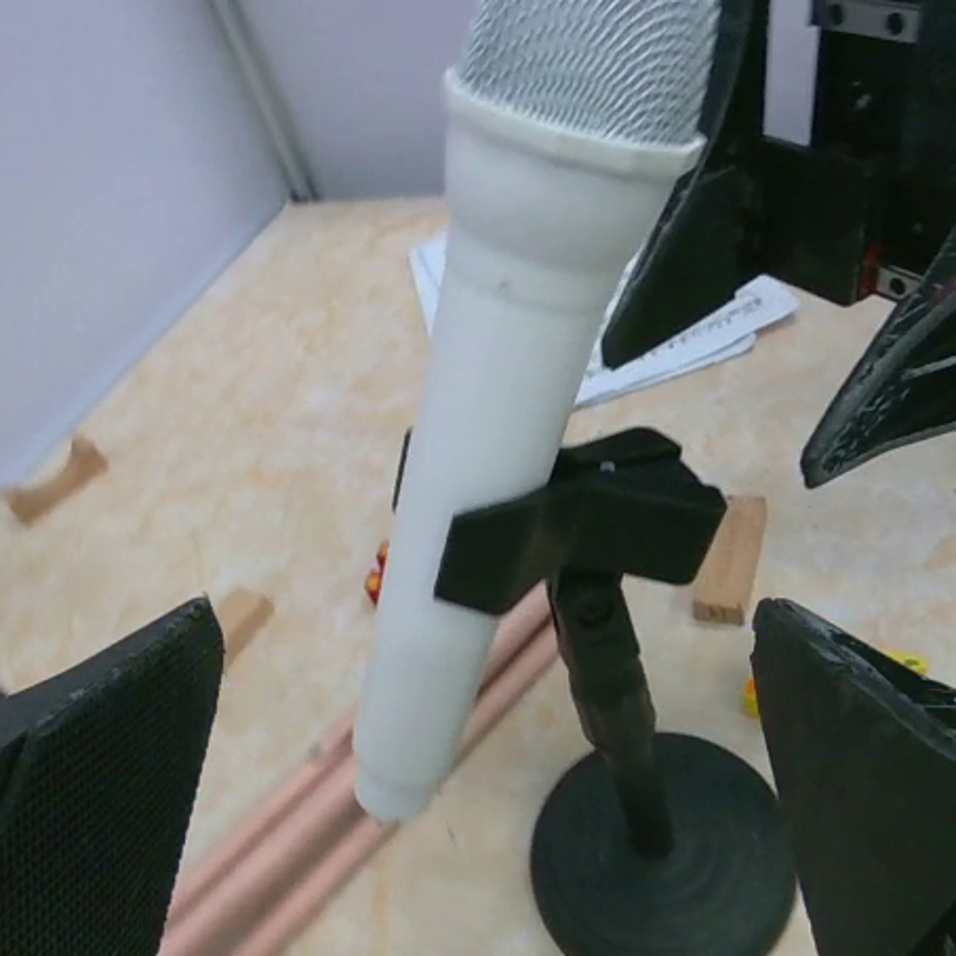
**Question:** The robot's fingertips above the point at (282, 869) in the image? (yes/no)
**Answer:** yes

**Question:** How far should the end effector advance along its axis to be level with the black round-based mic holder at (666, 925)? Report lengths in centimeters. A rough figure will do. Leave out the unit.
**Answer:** 2

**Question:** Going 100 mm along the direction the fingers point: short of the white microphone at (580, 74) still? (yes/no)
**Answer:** no

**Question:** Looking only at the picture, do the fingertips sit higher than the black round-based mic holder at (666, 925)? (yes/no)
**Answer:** yes

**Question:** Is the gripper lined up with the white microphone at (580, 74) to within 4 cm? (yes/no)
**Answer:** no

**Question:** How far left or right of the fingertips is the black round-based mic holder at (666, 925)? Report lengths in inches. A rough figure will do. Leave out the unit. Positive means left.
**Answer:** -3

